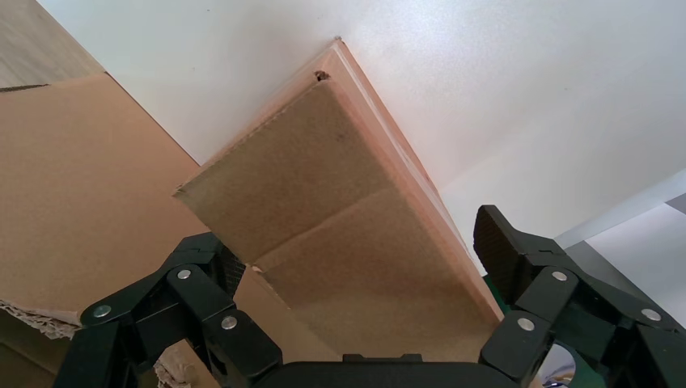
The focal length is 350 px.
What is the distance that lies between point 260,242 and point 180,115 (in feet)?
0.895

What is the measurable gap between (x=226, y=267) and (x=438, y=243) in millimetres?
73

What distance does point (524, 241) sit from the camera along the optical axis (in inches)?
5.02

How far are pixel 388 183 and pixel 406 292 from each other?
0.137ft

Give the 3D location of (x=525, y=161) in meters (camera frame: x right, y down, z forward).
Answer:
(0.196, -0.040, 0.378)

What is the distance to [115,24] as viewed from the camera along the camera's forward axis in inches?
11.33

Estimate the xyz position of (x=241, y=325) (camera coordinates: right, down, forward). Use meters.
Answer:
(-0.025, 0.031, 0.086)

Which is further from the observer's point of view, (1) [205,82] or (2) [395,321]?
(1) [205,82]

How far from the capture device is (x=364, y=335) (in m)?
0.128

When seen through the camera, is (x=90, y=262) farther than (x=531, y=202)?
No

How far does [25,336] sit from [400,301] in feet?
1.588

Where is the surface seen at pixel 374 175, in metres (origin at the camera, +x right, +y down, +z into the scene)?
(0.008, -0.006, 0.094)

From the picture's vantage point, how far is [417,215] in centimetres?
10.1

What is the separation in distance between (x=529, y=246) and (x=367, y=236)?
0.062 metres

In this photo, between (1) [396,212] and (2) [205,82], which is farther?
(2) [205,82]

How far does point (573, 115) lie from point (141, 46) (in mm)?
410

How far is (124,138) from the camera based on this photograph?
0.915ft

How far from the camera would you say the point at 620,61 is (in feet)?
1.064

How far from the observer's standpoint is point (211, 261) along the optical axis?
11.5cm

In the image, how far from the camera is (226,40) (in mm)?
299

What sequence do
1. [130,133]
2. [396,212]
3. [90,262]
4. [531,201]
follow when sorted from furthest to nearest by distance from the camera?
[531,201], [130,133], [90,262], [396,212]

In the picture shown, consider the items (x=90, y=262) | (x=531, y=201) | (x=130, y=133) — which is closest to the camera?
(x=90, y=262)

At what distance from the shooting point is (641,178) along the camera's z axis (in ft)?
1.293
